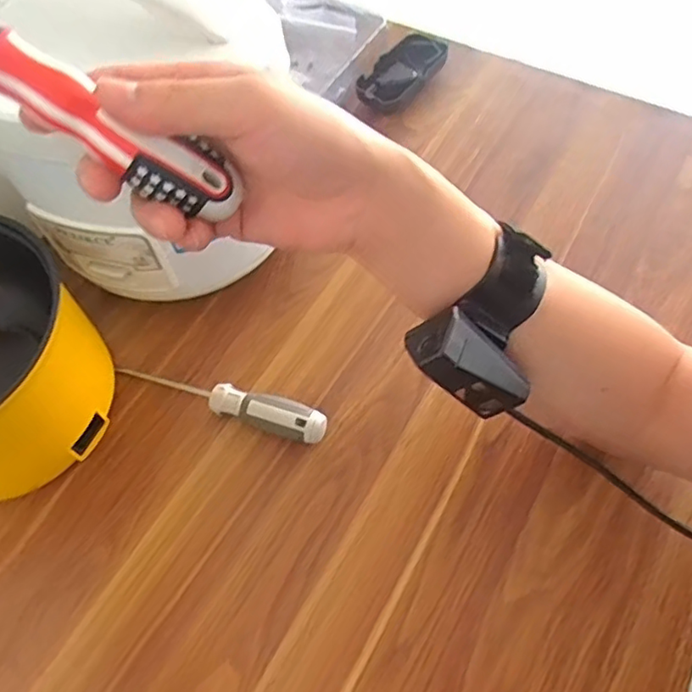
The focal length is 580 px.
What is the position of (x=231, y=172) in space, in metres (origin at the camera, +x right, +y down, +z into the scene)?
(-0.053, -0.081, 0.269)

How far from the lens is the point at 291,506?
403mm

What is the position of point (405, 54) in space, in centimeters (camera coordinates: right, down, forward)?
(6.5, -31.4, 62.6)

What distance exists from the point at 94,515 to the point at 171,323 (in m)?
0.16

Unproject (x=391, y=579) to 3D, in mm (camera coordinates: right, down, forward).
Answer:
(29, 151, 376)

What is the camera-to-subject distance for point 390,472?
0.41 meters

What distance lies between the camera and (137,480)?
16.61 inches

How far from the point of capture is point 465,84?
0.63 m

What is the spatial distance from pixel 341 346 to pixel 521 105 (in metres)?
0.33

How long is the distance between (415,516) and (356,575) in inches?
2.20

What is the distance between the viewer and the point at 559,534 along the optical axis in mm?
393

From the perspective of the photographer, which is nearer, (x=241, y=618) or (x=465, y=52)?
(x=241, y=618)

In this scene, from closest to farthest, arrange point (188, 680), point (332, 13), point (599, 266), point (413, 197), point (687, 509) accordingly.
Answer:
1. point (413, 197)
2. point (188, 680)
3. point (687, 509)
4. point (599, 266)
5. point (332, 13)

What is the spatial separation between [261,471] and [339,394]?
0.08m

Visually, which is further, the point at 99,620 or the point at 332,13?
the point at 332,13

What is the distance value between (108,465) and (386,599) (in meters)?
0.22

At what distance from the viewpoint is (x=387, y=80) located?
0.60 metres

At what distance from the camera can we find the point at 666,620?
367 millimetres

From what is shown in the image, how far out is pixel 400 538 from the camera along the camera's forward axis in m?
0.39

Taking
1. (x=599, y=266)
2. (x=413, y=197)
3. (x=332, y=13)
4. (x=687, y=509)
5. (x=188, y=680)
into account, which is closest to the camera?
(x=413, y=197)

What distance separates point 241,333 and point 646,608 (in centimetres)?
34.9

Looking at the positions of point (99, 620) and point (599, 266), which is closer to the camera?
point (99, 620)

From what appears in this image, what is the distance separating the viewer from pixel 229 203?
0.27 meters
